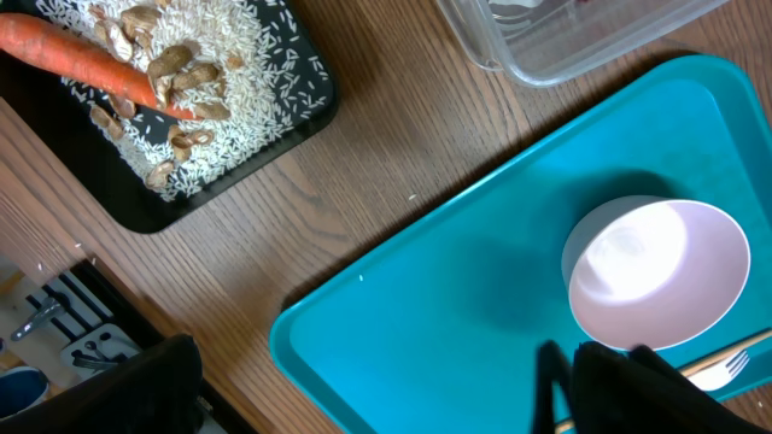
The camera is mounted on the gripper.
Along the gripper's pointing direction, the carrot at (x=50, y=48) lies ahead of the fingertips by 0.198 metres.
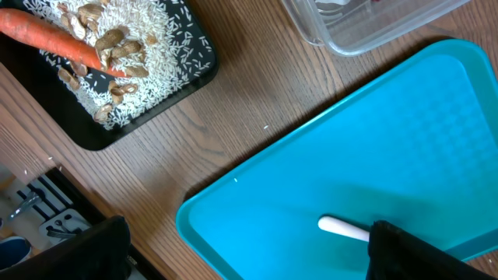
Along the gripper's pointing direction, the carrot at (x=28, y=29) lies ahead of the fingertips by 0.197 metres.
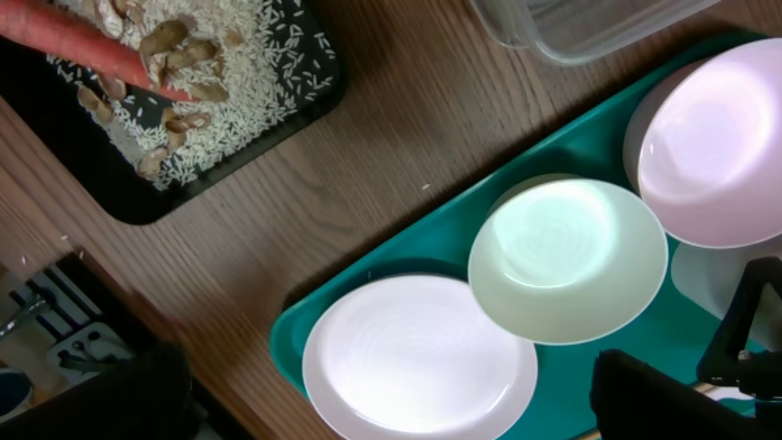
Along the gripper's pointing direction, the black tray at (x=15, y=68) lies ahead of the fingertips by 0.215 metres.
